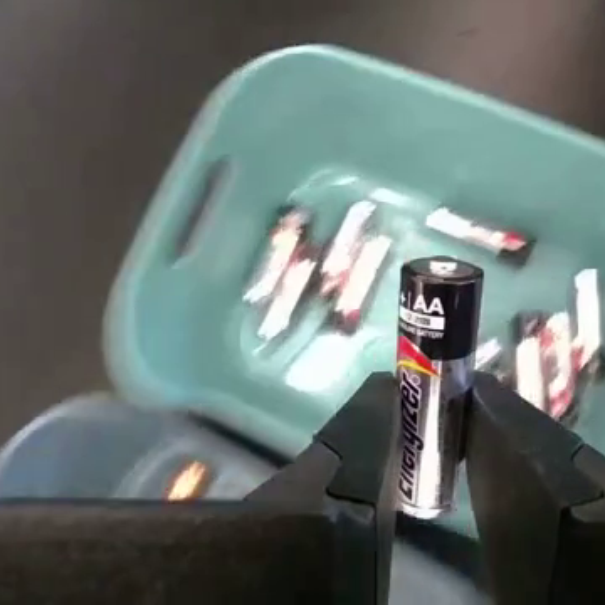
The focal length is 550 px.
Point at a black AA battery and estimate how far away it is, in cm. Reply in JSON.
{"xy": [431, 378], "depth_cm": 10.0}
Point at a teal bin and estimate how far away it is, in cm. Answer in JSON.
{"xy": [345, 259], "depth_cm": 25.8}
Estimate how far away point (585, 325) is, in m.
0.247
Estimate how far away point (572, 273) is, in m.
0.257
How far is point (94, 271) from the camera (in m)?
0.281
